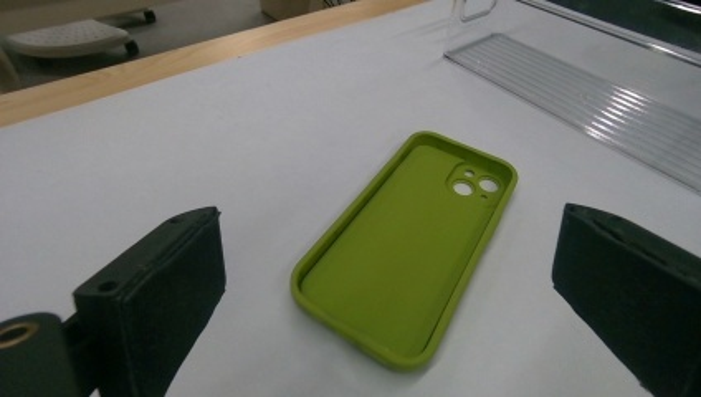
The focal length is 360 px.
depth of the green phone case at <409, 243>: 0.20 m
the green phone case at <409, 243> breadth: 0.08 m
